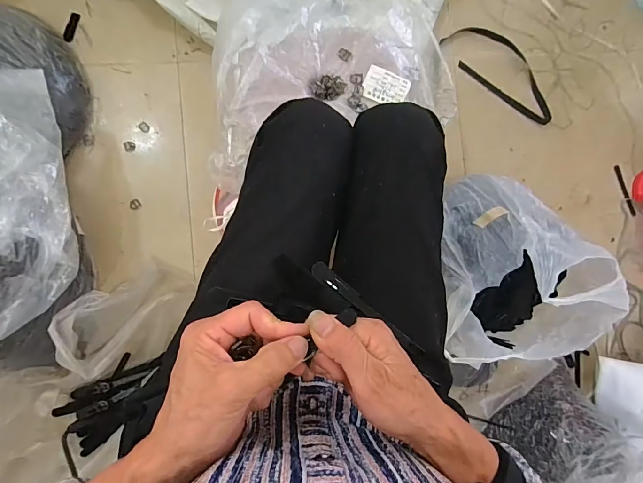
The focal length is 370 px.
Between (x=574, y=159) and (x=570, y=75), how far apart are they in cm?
20.5

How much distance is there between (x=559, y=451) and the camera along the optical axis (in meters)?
0.62

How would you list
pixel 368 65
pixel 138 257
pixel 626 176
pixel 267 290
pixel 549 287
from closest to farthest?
1. pixel 267 290
2. pixel 549 287
3. pixel 368 65
4. pixel 138 257
5. pixel 626 176

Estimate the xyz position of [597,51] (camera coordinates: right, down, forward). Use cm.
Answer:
(66.4, -45.0, 89.1)

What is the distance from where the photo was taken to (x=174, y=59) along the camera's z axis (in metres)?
0.84

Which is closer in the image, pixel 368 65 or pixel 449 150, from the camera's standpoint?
pixel 368 65

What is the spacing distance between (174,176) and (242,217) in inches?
18.68

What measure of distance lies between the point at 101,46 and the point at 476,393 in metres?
1.06

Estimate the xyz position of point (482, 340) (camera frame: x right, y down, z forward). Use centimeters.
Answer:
(25.7, 15.9, 56.3)

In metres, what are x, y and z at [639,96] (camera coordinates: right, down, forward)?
(0.760, -0.342, 0.872)

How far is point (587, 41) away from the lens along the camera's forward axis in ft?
2.92

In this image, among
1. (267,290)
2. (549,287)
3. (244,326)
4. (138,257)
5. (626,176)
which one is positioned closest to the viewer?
(244,326)

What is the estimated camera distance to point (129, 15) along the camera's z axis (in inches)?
33.50

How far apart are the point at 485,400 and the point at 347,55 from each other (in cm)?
68.2

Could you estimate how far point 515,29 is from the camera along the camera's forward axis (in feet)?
2.88

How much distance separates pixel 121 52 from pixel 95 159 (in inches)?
9.47

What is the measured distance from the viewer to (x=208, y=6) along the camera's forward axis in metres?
0.77

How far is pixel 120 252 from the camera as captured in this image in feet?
2.54

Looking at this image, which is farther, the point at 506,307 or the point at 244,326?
the point at 506,307

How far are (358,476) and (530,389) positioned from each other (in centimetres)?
67.5

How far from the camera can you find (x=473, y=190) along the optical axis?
643mm

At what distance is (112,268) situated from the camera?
77.2 cm

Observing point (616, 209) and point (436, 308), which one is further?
point (616, 209)
